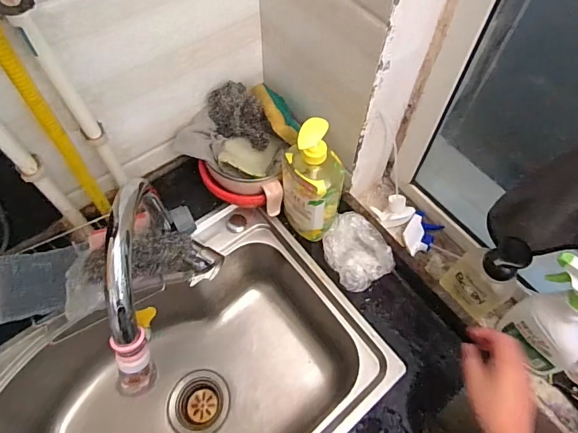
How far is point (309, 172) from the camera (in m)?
0.613
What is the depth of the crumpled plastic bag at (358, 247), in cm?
70.7
